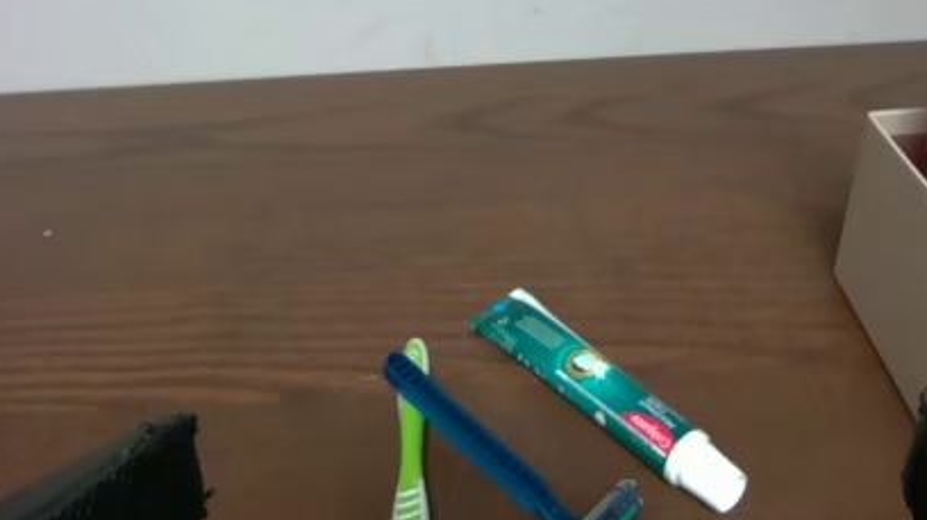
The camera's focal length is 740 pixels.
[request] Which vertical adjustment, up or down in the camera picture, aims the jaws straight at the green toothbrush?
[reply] down
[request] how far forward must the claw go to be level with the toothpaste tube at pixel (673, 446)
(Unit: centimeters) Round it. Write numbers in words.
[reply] thirteen centimetres
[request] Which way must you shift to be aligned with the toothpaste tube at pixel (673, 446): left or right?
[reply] right
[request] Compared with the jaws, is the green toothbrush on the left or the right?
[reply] left
